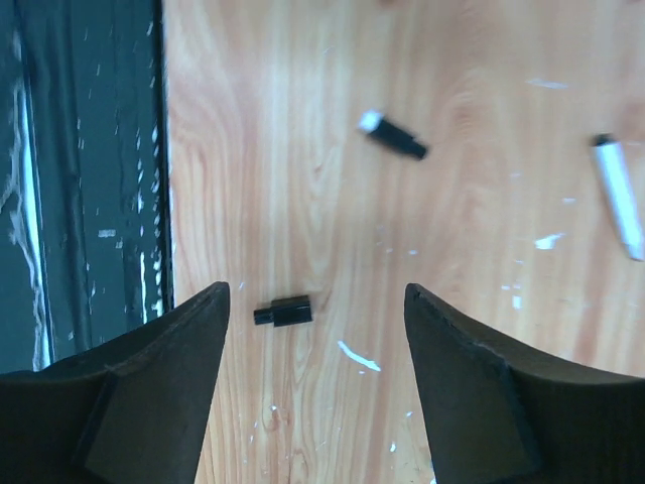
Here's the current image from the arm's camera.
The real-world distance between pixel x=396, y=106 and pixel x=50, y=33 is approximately 18 cm.
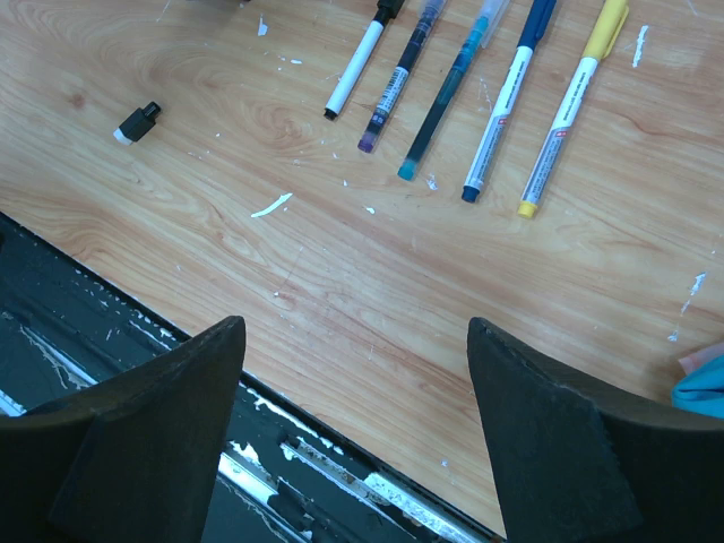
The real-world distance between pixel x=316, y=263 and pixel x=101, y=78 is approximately 25 cm.
